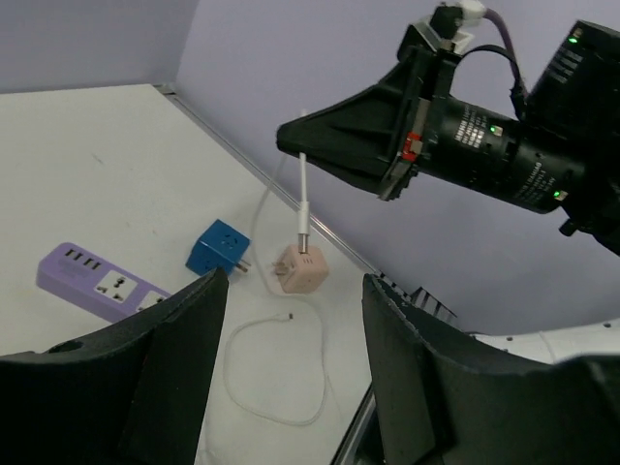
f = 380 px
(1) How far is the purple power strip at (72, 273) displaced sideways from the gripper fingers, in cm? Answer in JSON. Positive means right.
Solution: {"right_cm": -25.2}
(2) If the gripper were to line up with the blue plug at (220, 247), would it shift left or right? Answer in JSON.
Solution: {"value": "left"}
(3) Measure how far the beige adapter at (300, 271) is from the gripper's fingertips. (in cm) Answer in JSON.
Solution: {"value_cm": 40.7}
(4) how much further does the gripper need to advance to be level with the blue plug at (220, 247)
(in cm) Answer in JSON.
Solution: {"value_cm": 22.2}
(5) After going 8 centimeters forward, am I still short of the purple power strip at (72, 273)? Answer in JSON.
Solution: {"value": true}
